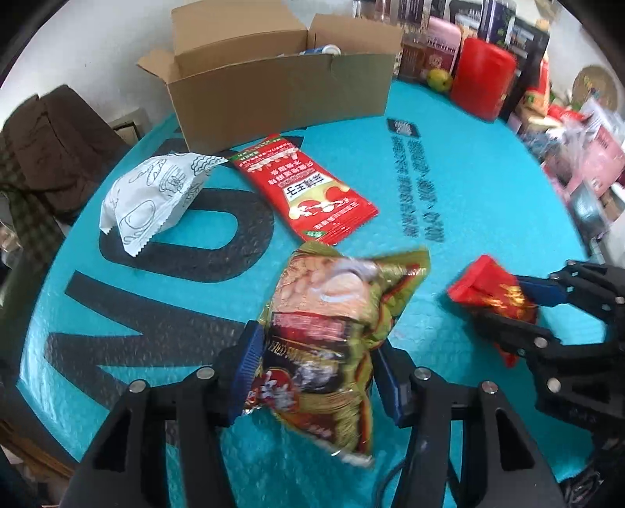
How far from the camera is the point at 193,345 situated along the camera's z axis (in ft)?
0.398

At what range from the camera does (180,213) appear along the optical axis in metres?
0.149

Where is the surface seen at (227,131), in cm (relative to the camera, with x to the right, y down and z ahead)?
(-7.8, -12.4, 18.9)

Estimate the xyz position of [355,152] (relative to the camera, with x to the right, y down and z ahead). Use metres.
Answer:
(0.041, -0.104, 0.204)

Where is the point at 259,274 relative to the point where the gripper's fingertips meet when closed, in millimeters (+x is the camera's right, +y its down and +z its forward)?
(-32, -29, 14)

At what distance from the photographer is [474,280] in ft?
0.415

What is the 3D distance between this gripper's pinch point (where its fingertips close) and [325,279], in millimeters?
50

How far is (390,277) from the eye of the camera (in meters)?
0.086

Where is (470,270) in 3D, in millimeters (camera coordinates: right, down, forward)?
(105, 4, 134)

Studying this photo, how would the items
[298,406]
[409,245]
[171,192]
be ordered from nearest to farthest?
[298,406] → [171,192] → [409,245]

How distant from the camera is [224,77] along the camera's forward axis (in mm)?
139

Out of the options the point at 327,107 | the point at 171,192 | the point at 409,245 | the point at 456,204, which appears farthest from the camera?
the point at 327,107

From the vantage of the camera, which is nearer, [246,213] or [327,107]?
[246,213]

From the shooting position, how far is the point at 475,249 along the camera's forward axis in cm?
15.6

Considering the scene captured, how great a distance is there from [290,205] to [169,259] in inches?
3.68

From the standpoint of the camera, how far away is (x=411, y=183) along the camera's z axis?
18.7 cm

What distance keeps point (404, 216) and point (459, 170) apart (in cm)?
11.3

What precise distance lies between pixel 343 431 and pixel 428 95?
47.8cm

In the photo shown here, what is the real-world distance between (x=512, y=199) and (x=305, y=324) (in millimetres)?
268

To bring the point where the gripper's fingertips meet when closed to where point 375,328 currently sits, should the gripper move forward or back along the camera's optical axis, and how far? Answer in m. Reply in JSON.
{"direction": "back", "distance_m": 0.048}

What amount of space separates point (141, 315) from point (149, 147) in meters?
0.218

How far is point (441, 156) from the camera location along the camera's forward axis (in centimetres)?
21.3

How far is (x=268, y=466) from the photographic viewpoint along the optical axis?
9.0 cm

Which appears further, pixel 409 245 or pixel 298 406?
pixel 409 245

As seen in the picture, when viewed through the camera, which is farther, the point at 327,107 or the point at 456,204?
the point at 327,107

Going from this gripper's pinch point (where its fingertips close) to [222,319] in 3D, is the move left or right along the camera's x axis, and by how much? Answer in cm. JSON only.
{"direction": "left", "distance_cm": 5.1}

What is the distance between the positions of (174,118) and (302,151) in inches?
8.64
